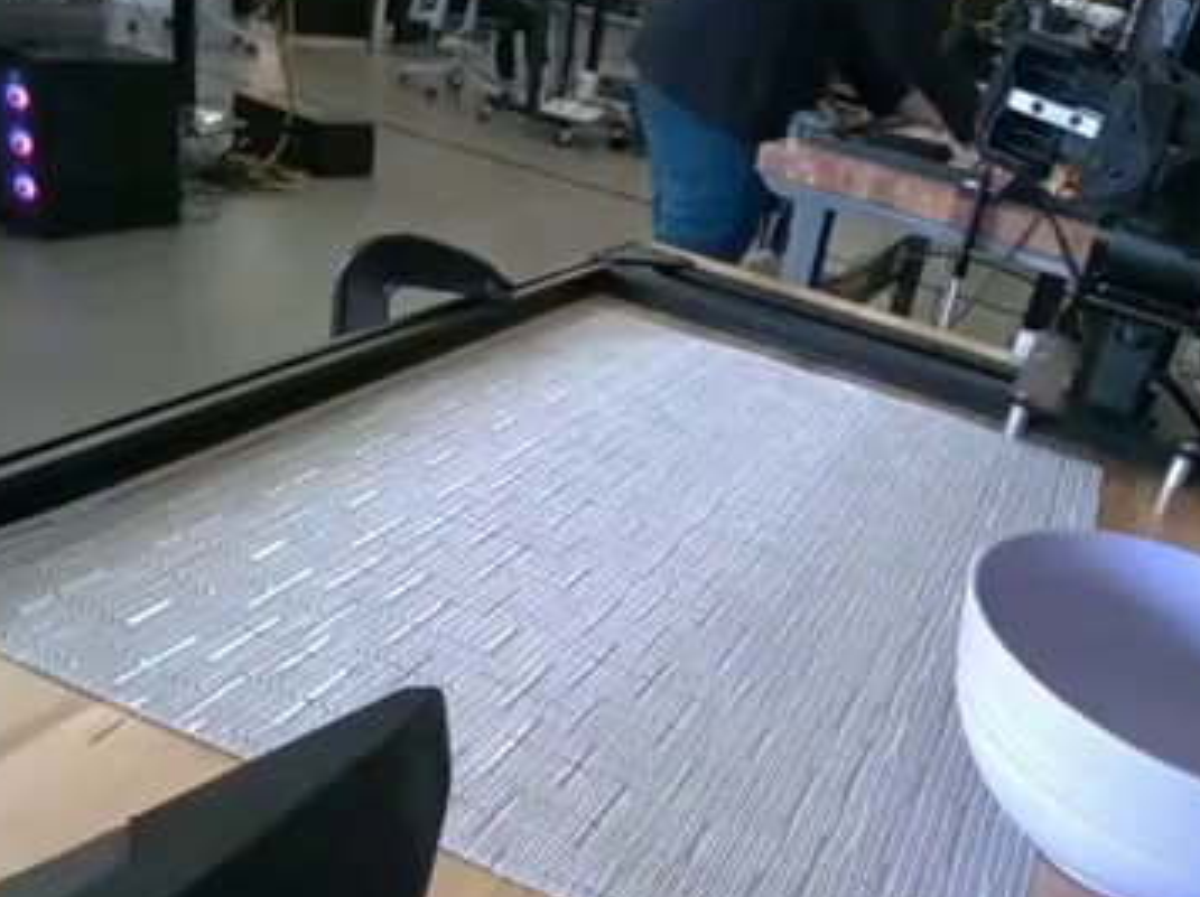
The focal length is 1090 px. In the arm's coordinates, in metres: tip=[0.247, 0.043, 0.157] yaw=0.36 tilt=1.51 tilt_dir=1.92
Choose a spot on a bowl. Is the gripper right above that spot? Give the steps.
Bowl: at (1131, 639)
Going straight down, the gripper lands: below the image
Offset right in the image ≈ 0.139 m
Offset up in the image ≈ 0.246 m
Image right, in the arm's axes = (cos(yaw), sin(yaw)) = (cos(0.36), sin(0.36)) = (0.936, 0.352)
Image up, in the arm's axes = (-sin(yaw), cos(yaw)) = (-0.352, 0.936)
Move = offset right * image right + offset up * image up = 0.139 * (0.936, 0.352) + 0.246 * (-0.352, 0.936) = (0.044, 0.279) m
Target = tip + move = (0.247, 0.043) + (0.044, 0.279) = (0.291, 0.322) m
Length of the move = sqrt(0.044^2 + 0.279^2) = 0.282 m
Lined up (within 0.02 m)? 0.282 >= 0.02, so no
